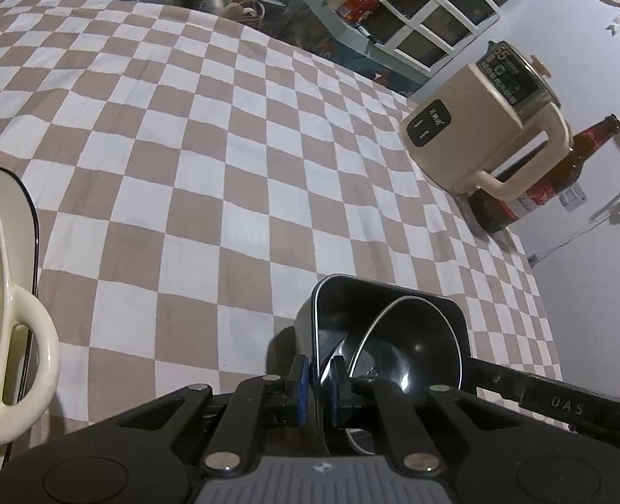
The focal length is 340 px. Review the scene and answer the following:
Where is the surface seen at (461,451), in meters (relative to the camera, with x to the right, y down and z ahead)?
(0.033, 0.043, 0.059)

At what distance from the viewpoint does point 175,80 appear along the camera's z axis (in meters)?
0.280

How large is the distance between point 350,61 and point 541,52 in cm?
46.2

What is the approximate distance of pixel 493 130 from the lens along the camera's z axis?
35.8 cm

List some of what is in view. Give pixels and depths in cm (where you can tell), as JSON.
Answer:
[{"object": "round black plate", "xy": [413, 357], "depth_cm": 20.6}, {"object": "checkered tablecloth", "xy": [233, 159], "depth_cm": 26.7}, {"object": "cream kettle", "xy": [481, 127], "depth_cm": 36.5}, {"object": "brown beer bottle", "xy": [548, 180], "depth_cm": 36.5}, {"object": "black square dish", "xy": [386, 317]}]

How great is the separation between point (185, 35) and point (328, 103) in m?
0.200

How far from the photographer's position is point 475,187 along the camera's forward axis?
0.473 meters

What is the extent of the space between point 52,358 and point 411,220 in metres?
0.340

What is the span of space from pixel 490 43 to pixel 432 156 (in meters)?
0.205

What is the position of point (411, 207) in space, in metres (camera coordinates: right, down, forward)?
(0.113, -0.051, 0.367)

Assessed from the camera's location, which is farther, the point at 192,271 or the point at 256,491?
the point at 192,271

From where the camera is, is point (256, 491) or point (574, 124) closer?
point (256, 491)

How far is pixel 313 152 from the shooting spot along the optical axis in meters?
0.326

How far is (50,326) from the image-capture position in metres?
0.090

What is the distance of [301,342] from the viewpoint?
163 mm

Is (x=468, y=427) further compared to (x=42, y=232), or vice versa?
(x=42, y=232)

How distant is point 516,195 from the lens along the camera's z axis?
1.224 feet

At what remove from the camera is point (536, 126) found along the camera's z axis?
1.094ft
